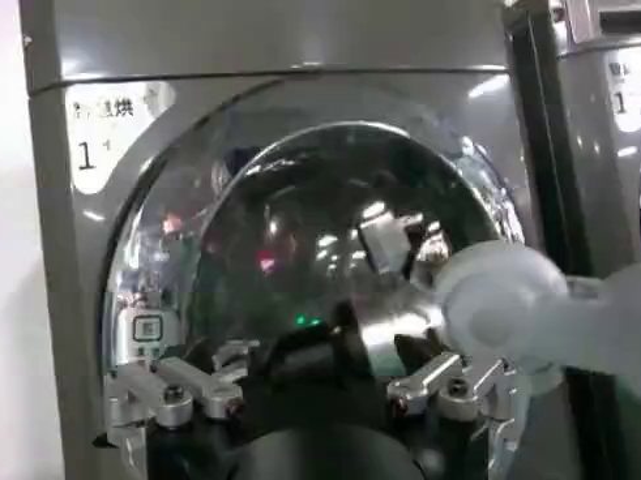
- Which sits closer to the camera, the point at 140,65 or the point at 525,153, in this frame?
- That's the point at 140,65.
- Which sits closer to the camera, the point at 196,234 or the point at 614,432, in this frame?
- That's the point at 196,234.
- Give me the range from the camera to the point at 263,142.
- Roughly 0.534 meters from the viewpoint.
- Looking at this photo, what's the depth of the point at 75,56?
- Its depth is about 0.510 meters.
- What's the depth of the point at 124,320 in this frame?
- Looks like 0.486 meters.
